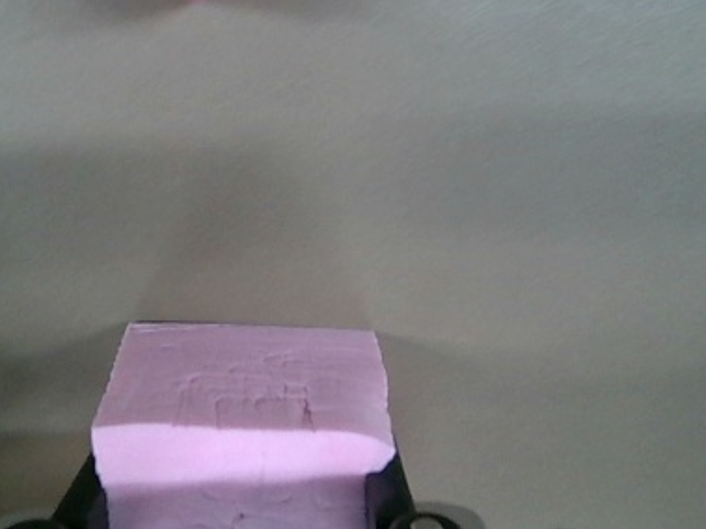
In this picture, how far from the camera is the pale pink block seen at (237, 490) (centimeters)? Use a full sentence.
The distance between the camera and the pale pink block seen at (237, 490) comes out to 13.0 cm.

Roughly how far is the pale pink block seen at (237, 490) from point (8, 311) in the actual scene (centimeters)? Use a full sentence.
A string stretched from the pale pink block seen at (237, 490) to point (8, 311) would measure 8.8 cm.

Work out how far point (546, 384) is from the camera's viewpoint. I need it in centimeters. Use a full sentence.
Relative to the camera, point (546, 384) sits at a depth of 20.0 cm.

Point (181, 347) or point (485, 343), which one's closer? Use a full sentence.
Of point (181, 347) and point (485, 343), the one nearer the lens is point (181, 347).

Point (671, 354) to point (181, 347), how far (centimeters)? Tell me briefly.
Point (671, 354) and point (181, 347) are 12.9 cm apart.

Find the depth of point (8, 311). I need it in centimeters. Tell me briefly.
The z-distance from the camera to point (8, 311) is 17.9 cm.

